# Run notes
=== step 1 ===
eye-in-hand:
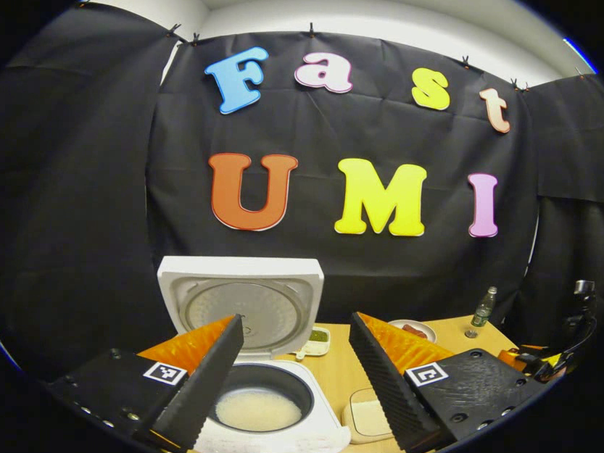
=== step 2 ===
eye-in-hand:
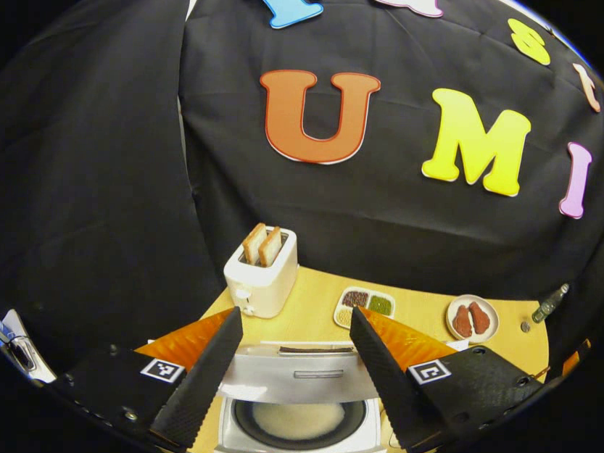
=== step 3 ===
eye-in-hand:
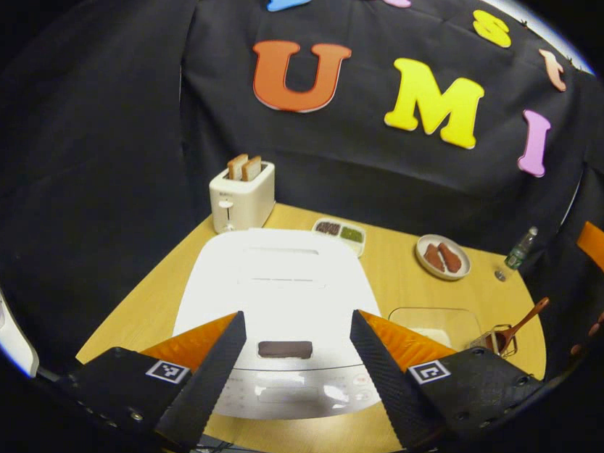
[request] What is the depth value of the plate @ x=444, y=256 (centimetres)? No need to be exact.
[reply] About 56 centimeters.
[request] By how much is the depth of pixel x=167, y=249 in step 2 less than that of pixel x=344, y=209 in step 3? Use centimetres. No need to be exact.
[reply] 13 centimeters.
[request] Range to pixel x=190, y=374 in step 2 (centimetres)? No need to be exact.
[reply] About 7 centimeters.
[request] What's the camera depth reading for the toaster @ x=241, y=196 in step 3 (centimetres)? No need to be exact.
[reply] About 46 centimeters.
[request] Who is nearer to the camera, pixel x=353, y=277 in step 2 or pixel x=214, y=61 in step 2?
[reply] Pixel x=214, y=61 in step 2.
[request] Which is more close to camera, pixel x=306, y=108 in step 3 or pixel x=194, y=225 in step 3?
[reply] Pixel x=306, y=108 in step 3.
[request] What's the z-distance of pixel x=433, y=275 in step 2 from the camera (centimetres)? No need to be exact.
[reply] About 65 centimeters.
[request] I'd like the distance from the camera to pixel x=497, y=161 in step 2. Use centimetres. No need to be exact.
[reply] About 43 centimeters.
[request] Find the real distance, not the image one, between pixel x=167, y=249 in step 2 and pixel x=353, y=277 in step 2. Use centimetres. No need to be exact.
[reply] About 61 centimeters.
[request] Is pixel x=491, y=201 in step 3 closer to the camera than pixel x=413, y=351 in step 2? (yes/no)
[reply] No.
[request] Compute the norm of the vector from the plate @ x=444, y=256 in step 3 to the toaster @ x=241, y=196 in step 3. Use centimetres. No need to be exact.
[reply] About 56 centimeters.
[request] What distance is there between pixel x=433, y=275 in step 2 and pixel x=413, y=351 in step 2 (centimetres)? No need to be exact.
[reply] About 68 centimeters.
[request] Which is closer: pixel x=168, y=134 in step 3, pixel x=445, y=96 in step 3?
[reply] Pixel x=445, y=96 in step 3.
